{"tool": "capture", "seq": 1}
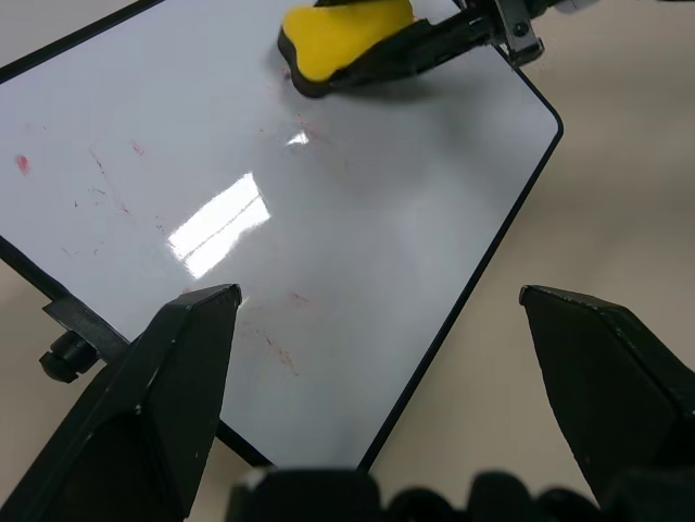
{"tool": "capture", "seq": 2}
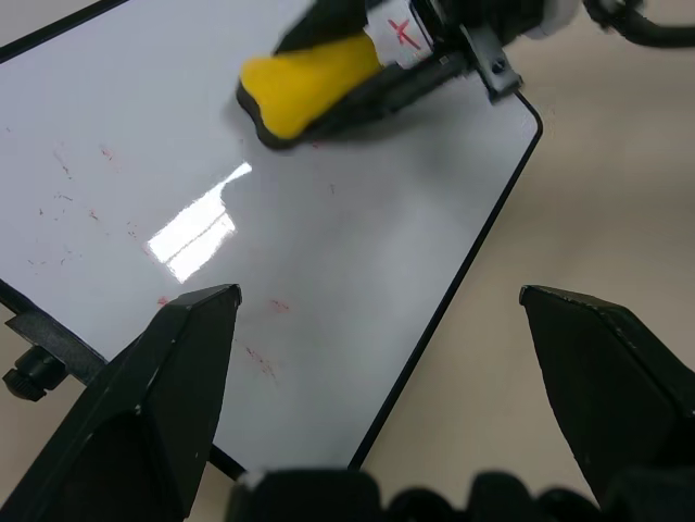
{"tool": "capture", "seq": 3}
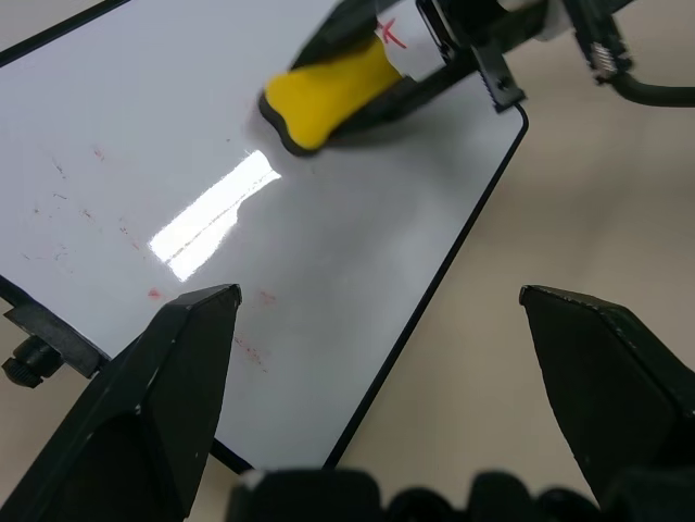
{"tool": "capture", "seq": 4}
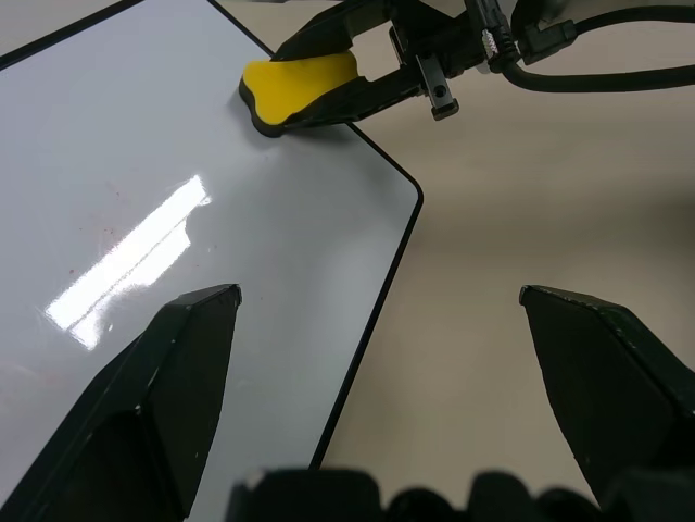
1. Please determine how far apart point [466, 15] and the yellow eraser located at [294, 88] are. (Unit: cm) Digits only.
8.1
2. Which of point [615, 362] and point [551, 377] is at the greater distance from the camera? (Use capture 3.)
point [551, 377]
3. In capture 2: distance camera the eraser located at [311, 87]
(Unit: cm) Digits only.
17.9
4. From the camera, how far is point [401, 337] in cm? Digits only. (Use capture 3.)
18.5
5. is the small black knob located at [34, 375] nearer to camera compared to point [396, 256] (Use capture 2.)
Yes
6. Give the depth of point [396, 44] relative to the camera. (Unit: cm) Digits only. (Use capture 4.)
19.8
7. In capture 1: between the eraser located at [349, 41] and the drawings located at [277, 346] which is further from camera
eraser
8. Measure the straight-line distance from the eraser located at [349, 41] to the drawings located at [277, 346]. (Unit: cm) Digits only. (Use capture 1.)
13.3
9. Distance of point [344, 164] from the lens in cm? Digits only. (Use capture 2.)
20.1
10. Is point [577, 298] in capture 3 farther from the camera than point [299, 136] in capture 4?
No
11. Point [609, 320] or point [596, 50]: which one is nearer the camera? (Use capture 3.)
point [609, 320]
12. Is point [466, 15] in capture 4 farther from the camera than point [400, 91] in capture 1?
No
